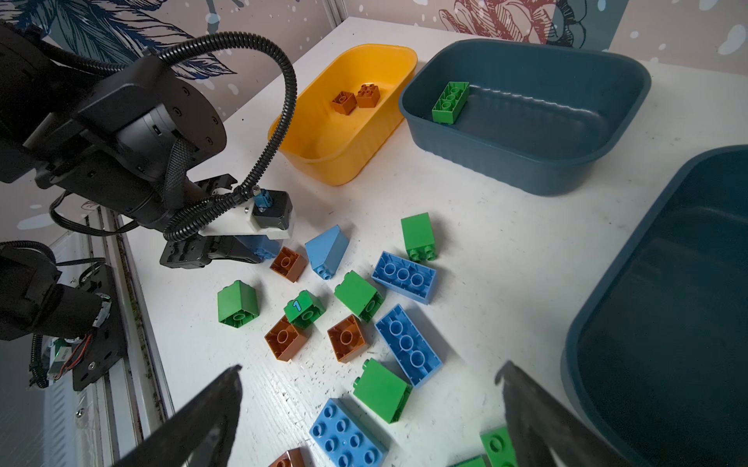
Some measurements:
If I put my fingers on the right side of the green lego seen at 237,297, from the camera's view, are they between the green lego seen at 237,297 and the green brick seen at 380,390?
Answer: yes
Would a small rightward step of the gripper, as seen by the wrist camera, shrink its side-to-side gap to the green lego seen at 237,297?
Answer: no
